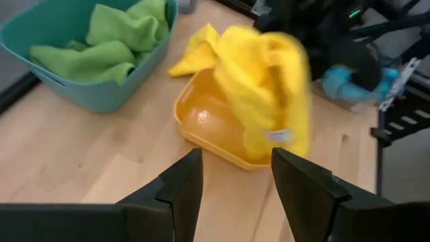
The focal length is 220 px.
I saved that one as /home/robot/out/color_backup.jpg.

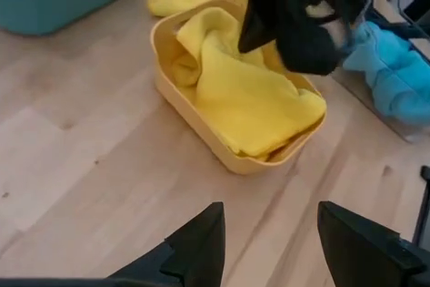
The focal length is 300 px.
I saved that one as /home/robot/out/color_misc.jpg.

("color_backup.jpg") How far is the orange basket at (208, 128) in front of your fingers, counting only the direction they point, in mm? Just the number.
325
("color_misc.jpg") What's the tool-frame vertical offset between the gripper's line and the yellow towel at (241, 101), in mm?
up 10
